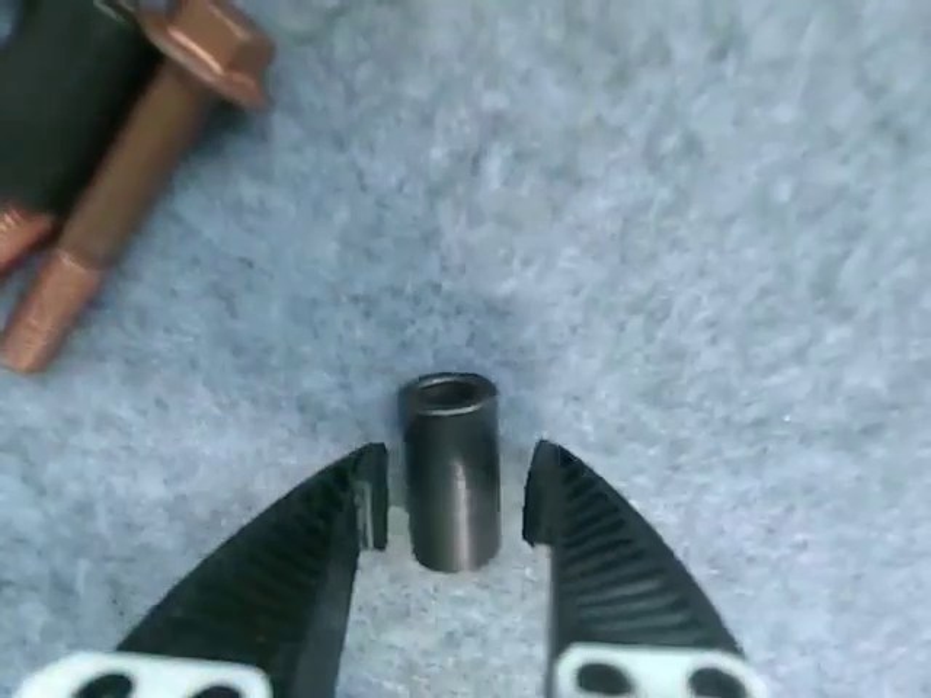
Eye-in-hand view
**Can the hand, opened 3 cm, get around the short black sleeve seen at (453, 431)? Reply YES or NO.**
YES

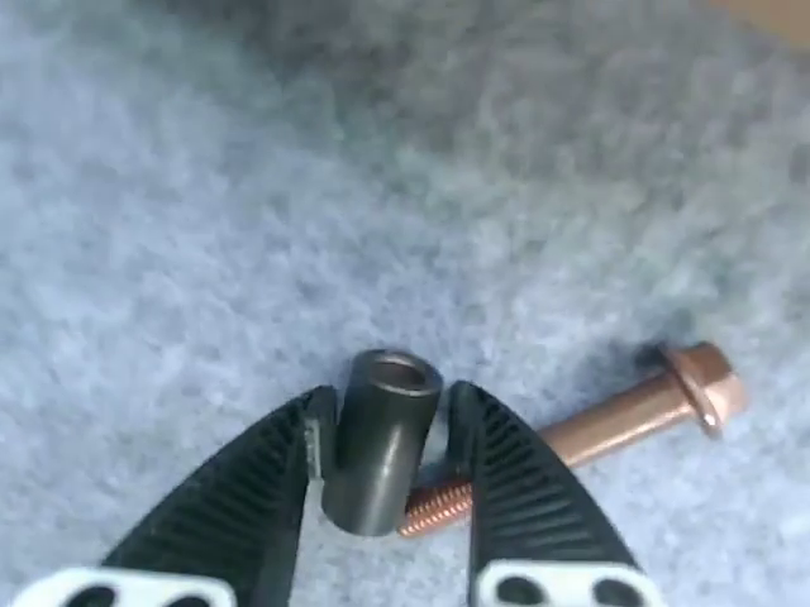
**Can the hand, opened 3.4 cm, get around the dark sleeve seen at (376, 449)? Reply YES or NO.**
YES

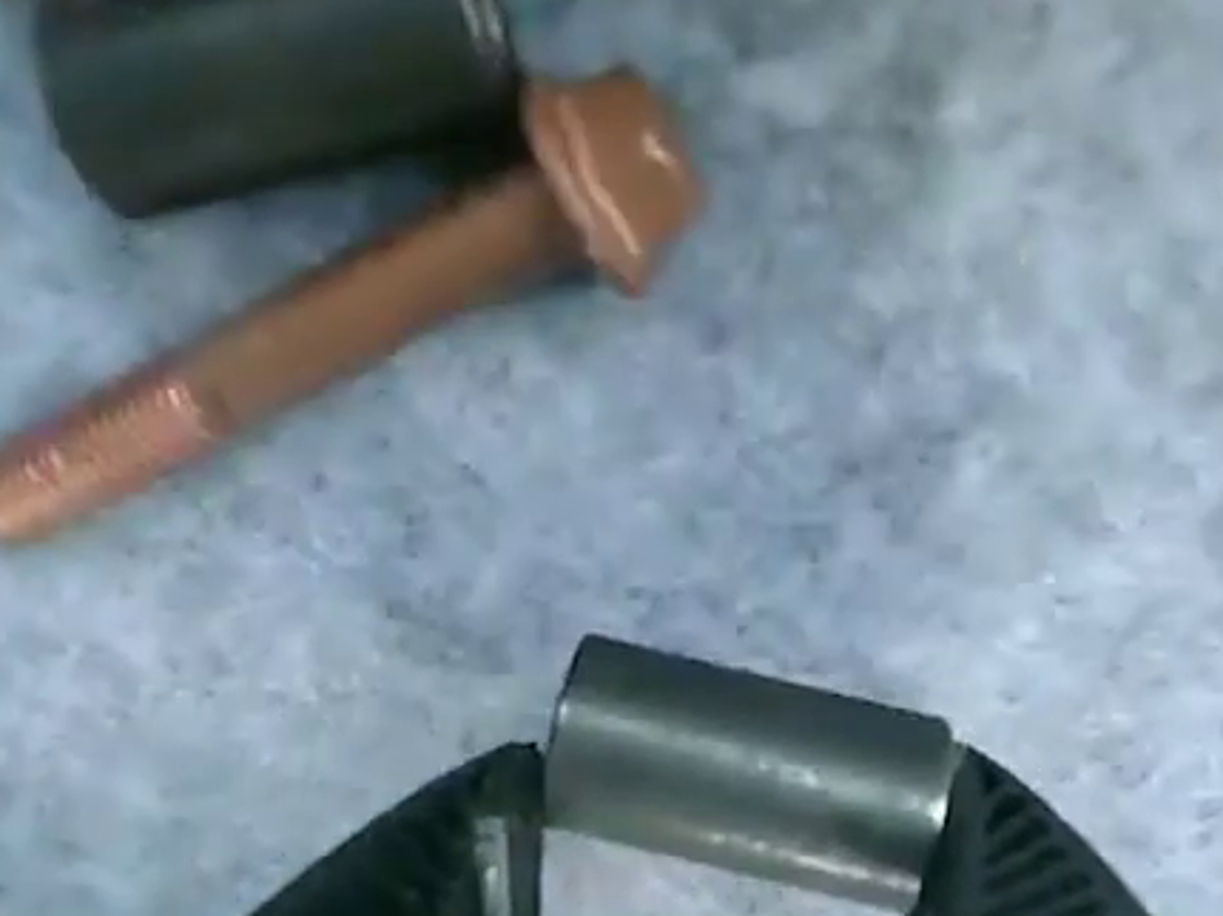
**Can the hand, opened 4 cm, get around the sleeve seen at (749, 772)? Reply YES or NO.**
YES

